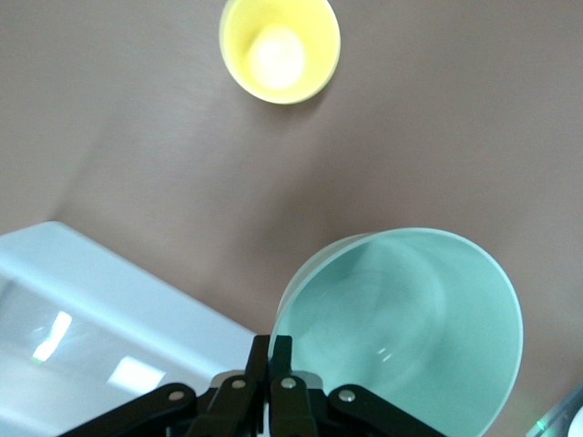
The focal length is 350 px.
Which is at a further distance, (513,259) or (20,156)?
(513,259)

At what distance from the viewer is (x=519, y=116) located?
341 mm

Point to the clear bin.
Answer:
(92, 319)

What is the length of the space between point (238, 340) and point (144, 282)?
4.05 inches

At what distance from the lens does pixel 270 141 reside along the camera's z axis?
32.0 centimetres

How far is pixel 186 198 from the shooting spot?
12.79 inches

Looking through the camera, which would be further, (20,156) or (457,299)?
(20,156)

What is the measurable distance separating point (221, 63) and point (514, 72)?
270 mm

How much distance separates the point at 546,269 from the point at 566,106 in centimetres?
17.7

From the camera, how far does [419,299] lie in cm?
20.8

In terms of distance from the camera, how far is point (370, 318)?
0.214 metres

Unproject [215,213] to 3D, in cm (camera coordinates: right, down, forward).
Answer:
(-7.4, -0.8, 33.2)

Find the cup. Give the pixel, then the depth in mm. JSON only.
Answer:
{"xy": [280, 50], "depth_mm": 295}

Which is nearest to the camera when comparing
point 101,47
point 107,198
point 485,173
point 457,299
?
point 457,299

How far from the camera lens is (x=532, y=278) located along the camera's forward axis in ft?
1.299

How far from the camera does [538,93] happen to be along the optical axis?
0.337 m

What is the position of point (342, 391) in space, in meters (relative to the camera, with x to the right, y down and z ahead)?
(0.015, 0.053, 0.111)

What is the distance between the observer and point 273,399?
0.354 ft

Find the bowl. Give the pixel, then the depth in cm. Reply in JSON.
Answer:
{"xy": [401, 329], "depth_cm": 21.3}

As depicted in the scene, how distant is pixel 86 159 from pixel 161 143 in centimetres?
6.6
